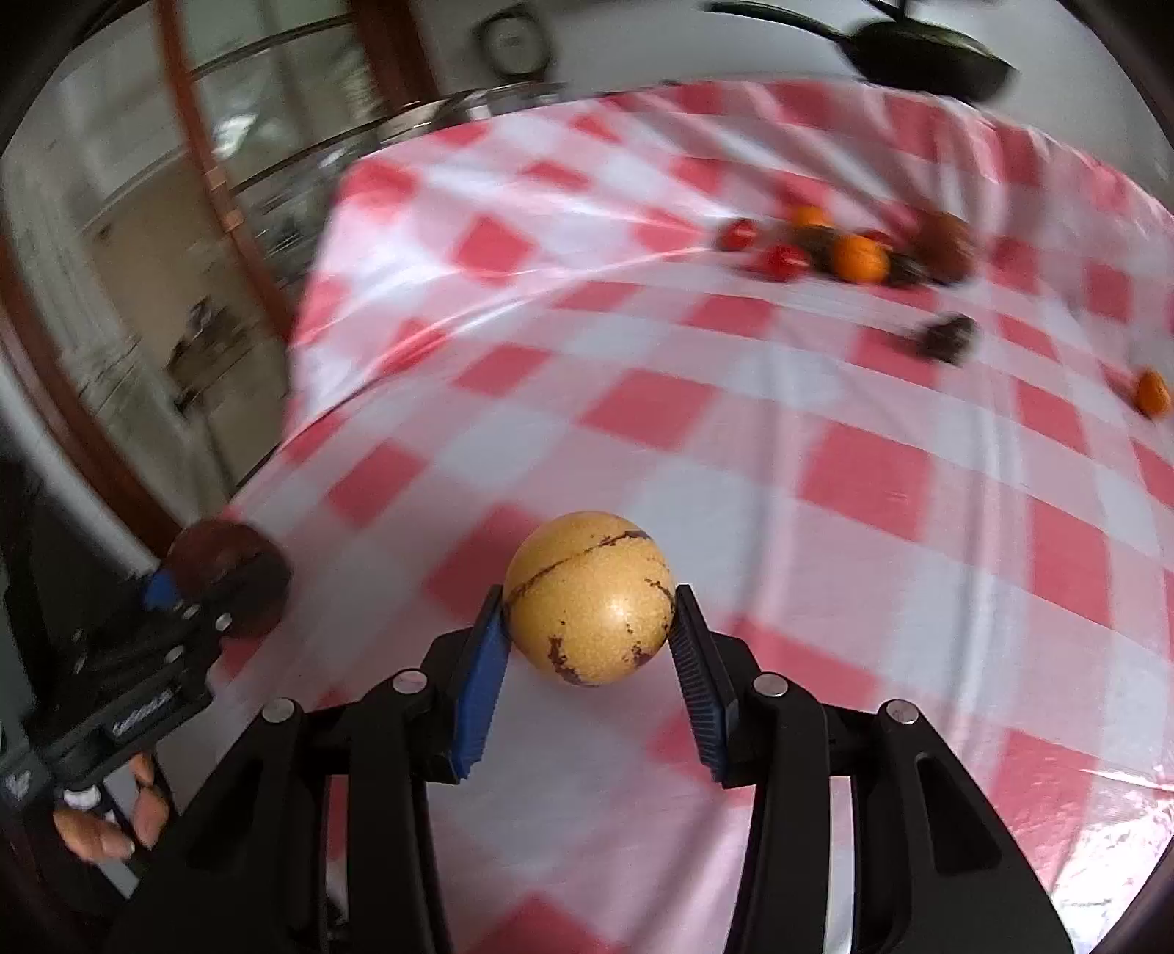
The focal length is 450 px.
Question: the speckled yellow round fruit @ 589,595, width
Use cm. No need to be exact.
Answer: 4

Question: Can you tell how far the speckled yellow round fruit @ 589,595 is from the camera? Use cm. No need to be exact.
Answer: 10

